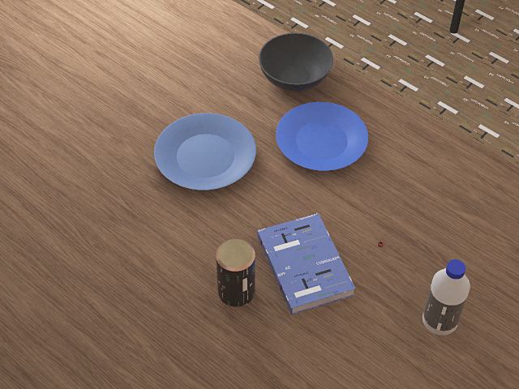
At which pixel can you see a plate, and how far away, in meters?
(204, 151), 1.842 meters

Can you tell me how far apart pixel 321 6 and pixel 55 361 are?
1.982 m

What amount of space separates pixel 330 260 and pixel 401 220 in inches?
7.06

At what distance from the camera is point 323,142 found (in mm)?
1858

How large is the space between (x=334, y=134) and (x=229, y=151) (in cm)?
21.8

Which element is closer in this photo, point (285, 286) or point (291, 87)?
point (285, 286)

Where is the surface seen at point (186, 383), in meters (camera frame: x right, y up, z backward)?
(-0.121, -0.315, -1.531)

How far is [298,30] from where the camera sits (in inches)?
123.21

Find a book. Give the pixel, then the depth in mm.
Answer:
(305, 263), 1654 mm

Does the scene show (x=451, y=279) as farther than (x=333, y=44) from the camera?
No

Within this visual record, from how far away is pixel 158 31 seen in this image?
2.067 meters

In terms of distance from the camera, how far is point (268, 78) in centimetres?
190.9

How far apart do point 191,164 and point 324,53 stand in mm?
393

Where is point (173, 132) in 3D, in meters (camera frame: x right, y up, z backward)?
(-0.173, 0.125, -1.859)

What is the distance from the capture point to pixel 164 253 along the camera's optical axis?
5.556 ft

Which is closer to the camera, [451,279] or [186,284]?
[451,279]

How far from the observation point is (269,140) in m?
1.866

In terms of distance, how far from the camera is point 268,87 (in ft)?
6.425

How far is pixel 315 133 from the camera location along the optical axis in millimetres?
1873
